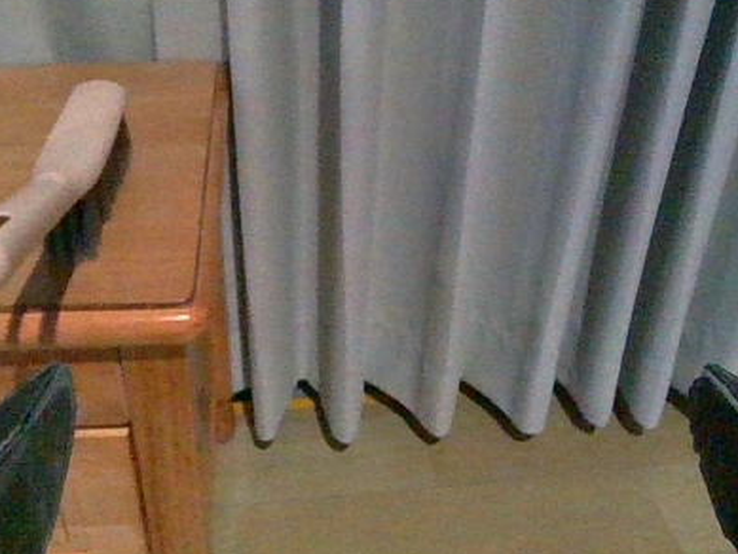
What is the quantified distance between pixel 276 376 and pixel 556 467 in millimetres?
388

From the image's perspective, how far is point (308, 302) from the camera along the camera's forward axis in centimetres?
90.7

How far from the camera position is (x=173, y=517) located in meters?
0.502

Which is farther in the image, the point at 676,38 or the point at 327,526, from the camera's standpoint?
the point at 327,526

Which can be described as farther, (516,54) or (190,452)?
(516,54)

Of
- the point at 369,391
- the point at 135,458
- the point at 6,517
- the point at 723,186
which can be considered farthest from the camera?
the point at 369,391

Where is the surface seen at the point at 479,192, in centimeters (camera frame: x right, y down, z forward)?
(12.1, -9.5, 84.5)

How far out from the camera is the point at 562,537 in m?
0.920

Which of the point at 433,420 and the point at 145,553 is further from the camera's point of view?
the point at 433,420

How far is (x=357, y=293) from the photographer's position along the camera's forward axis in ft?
2.822

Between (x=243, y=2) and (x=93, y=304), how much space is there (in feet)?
1.191

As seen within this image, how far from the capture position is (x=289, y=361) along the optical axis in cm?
92.7

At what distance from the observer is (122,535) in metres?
0.506

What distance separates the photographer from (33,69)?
2.221 feet

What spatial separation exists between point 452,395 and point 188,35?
55.9cm

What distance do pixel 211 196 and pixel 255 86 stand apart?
213 mm

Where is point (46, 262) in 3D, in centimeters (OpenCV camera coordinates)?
(-18.9, -0.8, 43.1)

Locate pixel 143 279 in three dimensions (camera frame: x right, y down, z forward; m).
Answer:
(-0.129, 0.002, 0.424)

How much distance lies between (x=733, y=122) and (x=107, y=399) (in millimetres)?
666

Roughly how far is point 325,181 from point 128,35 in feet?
0.810

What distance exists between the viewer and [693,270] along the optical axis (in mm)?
896

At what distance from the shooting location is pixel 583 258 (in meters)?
0.930

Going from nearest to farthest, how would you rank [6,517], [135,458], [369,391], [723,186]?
1. [6,517]
2. [135,458]
3. [723,186]
4. [369,391]
